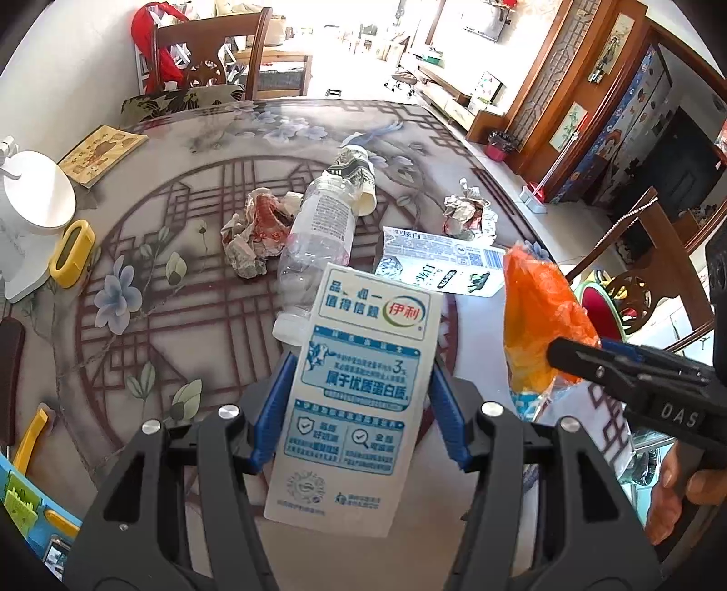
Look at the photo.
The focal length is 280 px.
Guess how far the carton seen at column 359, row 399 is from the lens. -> About 95mm
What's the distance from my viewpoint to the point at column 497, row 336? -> About 281mm
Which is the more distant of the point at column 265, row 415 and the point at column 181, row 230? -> The point at column 181, row 230
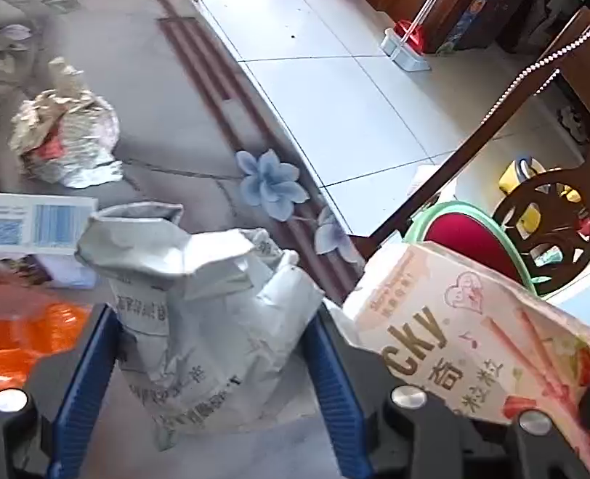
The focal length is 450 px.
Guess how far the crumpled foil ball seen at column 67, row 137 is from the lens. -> About 228mm
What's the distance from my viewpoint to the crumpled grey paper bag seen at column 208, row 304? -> About 96mm
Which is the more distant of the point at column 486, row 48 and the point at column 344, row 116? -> The point at column 486, row 48
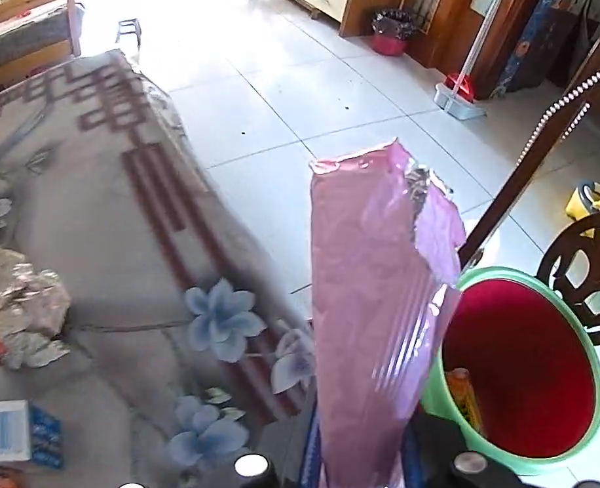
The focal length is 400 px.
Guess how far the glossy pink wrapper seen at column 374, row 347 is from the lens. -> About 85mm
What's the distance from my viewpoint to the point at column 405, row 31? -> About 2068mm
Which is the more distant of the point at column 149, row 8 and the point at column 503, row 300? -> The point at column 149, row 8
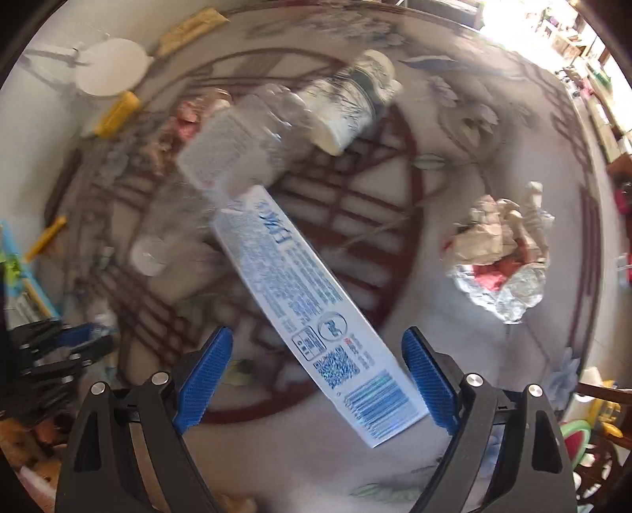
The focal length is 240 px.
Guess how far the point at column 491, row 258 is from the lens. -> About 93mm
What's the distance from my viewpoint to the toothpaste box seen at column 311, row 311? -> About 104mm
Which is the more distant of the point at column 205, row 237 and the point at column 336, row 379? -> The point at column 205, row 237
